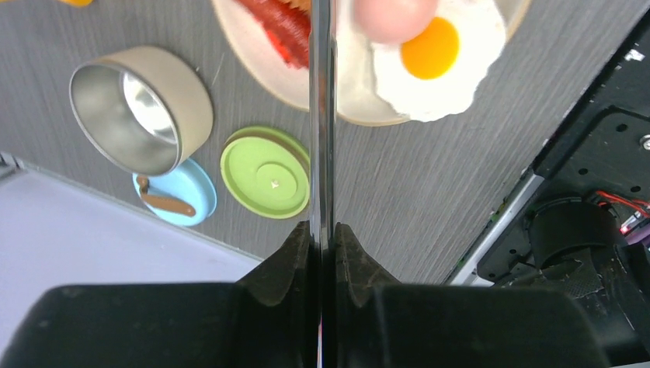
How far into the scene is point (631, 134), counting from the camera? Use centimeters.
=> 24.1 cm
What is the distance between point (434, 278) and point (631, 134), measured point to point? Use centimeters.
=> 23.0 cm
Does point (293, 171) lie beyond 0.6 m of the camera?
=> No
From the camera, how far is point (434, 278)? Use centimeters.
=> 39.1 cm
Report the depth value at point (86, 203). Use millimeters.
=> 577 mm
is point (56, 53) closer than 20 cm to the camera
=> No
